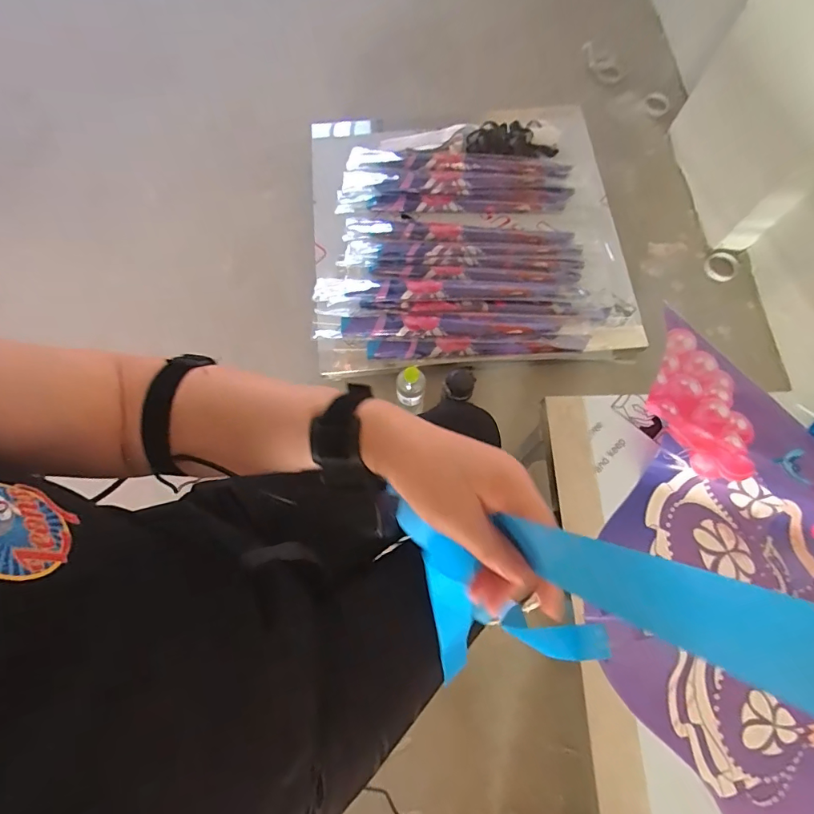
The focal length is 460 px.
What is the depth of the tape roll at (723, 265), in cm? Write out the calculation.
Opposite edges: (703, 266), (739, 266)
Actual size ≈ 10.1 cm
Size in pixels = 739 − 703 = 36 px
Depth = focal length × actual size ÷ size in pixels = 460 × 10.1 ÷ 36 = 129.1 cm
